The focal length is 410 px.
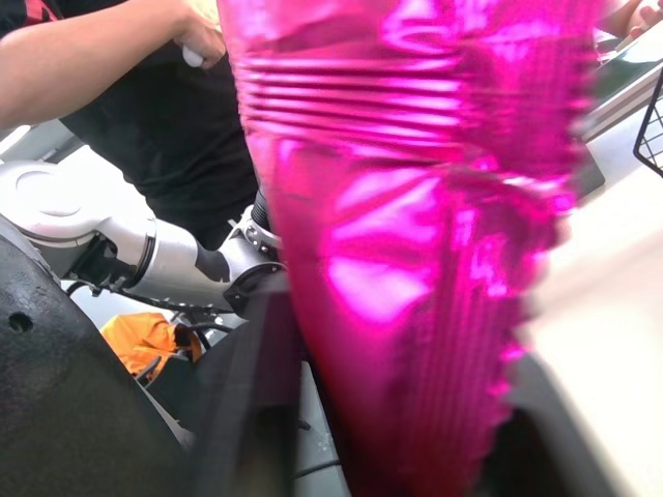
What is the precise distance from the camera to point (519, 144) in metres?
0.054

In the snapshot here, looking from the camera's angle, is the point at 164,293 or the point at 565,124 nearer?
the point at 565,124

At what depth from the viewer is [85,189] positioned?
29.7 cm

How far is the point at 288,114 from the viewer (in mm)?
64

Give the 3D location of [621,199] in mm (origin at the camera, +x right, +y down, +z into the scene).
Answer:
(268, -45, 373)

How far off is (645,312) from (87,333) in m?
0.362

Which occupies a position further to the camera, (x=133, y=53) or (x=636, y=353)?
(x=133, y=53)

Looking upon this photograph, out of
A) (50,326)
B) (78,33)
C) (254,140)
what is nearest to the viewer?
(254,140)

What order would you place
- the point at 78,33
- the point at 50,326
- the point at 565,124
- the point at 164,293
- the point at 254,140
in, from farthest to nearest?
1. the point at 78,33
2. the point at 164,293
3. the point at 50,326
4. the point at 254,140
5. the point at 565,124

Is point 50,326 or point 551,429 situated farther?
point 50,326

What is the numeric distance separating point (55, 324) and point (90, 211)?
9.5cm

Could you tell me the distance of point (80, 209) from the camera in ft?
0.939

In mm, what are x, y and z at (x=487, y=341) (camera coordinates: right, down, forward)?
(24, 14, 61)

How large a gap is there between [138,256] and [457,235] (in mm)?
309

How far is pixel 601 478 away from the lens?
0.175 ft

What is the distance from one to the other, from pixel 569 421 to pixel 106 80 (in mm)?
576

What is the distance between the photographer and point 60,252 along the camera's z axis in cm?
28.0

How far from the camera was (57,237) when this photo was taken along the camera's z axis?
0.273m

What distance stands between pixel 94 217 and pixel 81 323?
0.278 ft

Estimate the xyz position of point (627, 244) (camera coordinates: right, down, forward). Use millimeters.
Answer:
(240, -3, 327)

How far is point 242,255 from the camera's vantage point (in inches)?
15.24

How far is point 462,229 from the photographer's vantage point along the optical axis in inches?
2.29

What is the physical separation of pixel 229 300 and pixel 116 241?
0.114m
